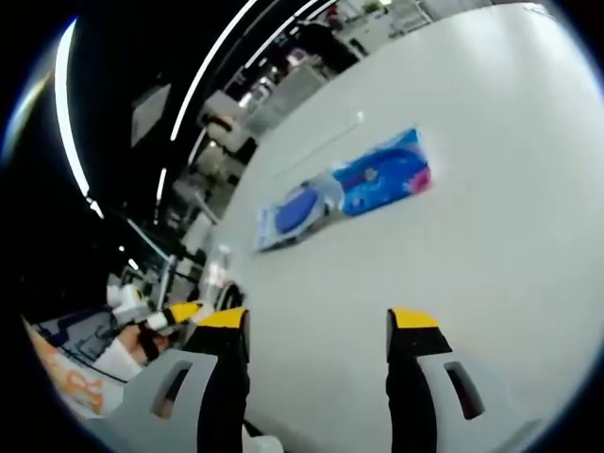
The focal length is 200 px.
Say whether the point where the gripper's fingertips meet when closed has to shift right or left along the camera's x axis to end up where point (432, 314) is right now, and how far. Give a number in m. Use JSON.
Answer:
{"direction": "right", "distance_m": 0.087}

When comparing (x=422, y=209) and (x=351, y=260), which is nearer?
(x=422, y=209)

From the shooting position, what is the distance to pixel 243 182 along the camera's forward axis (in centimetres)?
89.8

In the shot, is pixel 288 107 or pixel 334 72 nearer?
pixel 288 107

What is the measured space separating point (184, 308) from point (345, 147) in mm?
403

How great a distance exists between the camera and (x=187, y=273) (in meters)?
1.66

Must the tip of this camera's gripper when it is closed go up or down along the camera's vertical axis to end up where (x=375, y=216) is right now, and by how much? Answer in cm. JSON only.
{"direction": "up", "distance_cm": 6.1}

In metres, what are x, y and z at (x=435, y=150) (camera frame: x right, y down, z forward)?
(0.151, -0.087, 0.204)

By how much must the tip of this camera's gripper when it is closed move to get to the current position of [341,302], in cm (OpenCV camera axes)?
(1.9, 3.4, 7.8)

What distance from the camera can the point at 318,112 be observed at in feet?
2.02

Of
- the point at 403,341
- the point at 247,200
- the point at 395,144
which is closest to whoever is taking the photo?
the point at 403,341

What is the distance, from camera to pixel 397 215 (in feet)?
0.68

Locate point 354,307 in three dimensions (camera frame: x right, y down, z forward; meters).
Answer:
(0.042, 0.089, 0.190)

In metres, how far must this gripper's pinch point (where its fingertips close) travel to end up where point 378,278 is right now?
0.08

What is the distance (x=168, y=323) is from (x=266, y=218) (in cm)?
29.2

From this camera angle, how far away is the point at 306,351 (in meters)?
0.20

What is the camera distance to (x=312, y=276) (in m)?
0.26

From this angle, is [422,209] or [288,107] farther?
[288,107]

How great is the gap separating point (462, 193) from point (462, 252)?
0.201 ft

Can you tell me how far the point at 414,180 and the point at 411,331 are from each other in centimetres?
17.3

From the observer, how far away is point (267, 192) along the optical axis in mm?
555

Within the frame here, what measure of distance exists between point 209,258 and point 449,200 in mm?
798

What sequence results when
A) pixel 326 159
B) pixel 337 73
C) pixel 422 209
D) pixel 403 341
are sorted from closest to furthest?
pixel 403 341 < pixel 422 209 < pixel 326 159 < pixel 337 73

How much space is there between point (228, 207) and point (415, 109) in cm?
83.3

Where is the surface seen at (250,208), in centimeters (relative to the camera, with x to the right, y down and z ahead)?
(-19.5, -4.0, 60.1)

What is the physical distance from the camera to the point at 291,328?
236 millimetres

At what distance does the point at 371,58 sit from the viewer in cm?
58.1
